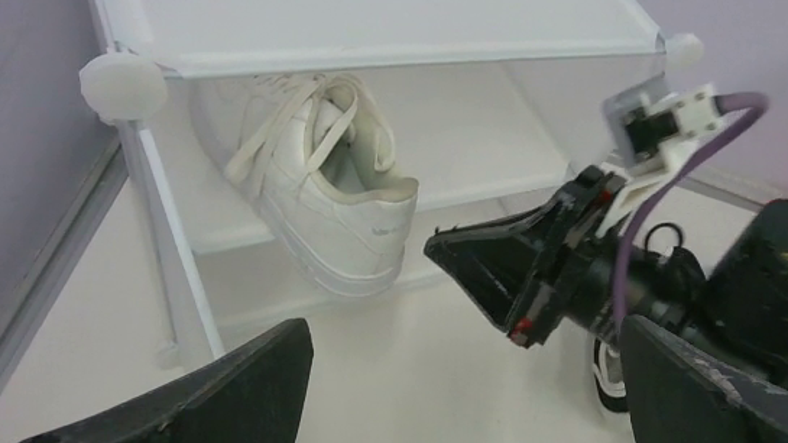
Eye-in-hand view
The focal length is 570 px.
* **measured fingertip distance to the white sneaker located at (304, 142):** 25.7 cm.
